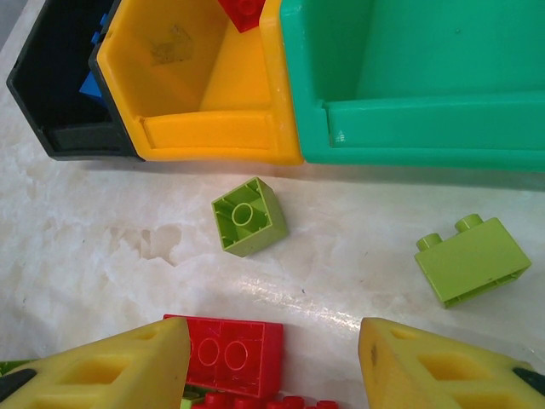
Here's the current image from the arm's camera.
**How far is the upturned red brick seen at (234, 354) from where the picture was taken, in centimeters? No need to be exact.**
16 centimeters

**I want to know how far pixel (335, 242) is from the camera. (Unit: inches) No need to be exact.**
7 inches

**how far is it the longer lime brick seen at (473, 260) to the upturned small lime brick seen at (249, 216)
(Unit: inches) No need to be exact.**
4 inches

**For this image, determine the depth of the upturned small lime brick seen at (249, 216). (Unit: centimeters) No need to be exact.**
19 centimeters

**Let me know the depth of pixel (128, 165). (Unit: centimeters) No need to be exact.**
28 centimeters

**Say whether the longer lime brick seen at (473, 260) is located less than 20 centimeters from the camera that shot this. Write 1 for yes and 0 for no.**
1

